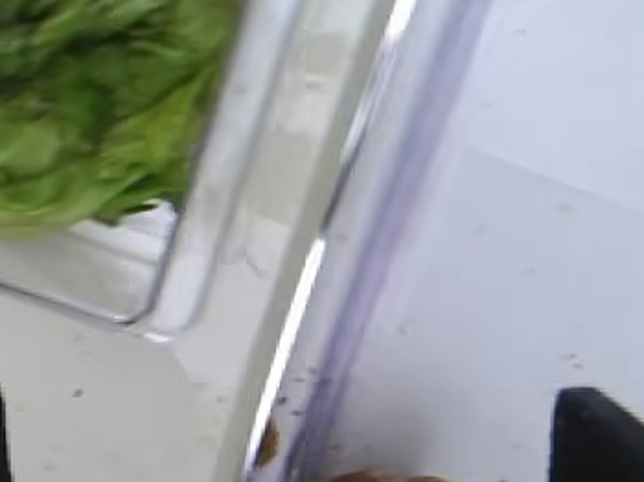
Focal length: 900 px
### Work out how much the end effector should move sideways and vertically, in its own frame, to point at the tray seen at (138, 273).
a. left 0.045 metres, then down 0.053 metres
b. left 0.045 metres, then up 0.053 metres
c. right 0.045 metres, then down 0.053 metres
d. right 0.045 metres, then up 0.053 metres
a

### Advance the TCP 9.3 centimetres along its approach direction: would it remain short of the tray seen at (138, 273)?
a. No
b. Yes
b

